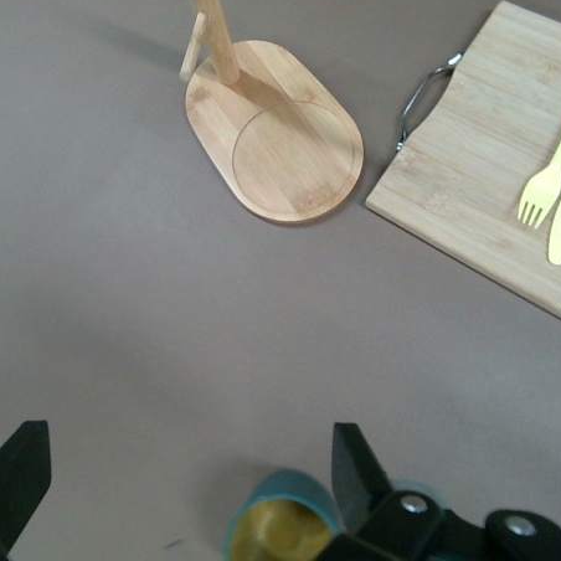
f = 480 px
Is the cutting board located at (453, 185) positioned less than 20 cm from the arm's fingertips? no
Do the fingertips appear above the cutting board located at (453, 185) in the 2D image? no
